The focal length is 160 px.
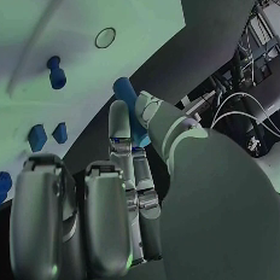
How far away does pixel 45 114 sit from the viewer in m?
0.181

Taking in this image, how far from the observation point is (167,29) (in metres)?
0.208

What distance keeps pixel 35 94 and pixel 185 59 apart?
29.5 centimetres

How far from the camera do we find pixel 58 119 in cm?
21.2

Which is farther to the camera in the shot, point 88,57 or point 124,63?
point 124,63

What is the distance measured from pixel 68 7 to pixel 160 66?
0.222 m

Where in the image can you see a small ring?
[105,38]

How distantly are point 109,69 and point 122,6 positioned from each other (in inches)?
3.02

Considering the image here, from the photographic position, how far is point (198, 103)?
63.85 inches

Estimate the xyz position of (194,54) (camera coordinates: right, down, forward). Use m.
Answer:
(0.121, -0.162, 0.345)

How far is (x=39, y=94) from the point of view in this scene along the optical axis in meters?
0.152

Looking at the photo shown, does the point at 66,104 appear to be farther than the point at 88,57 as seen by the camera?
Yes

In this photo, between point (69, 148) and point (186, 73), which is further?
point (186, 73)

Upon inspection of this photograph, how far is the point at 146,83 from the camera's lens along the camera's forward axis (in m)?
0.329

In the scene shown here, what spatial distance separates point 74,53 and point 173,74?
0.890ft

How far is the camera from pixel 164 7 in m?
0.168

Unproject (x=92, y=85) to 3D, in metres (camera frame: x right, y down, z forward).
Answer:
(-0.063, -0.057, 0.207)

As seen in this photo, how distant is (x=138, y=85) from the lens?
0.310 meters
